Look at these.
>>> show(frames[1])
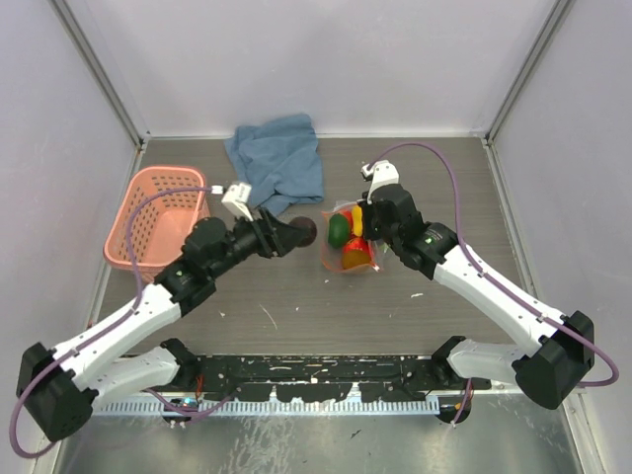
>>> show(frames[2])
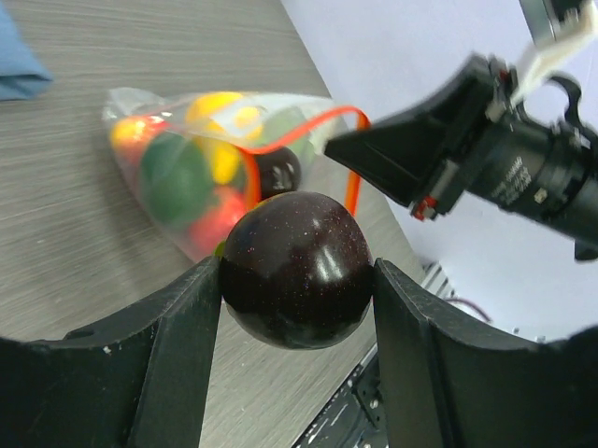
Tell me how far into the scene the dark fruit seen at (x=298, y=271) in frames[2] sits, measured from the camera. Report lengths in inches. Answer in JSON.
{"value_in": 5.0}

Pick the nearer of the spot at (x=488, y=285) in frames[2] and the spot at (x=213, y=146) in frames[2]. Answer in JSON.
{"value": "spot at (x=213, y=146) in frames[2]"}

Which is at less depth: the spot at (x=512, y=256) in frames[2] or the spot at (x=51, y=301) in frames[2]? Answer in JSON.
{"value": "spot at (x=51, y=301) in frames[2]"}

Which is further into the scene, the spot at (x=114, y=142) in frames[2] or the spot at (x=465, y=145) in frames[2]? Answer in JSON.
{"value": "spot at (x=114, y=142) in frames[2]"}

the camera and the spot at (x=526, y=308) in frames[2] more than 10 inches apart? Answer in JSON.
{"value": true}

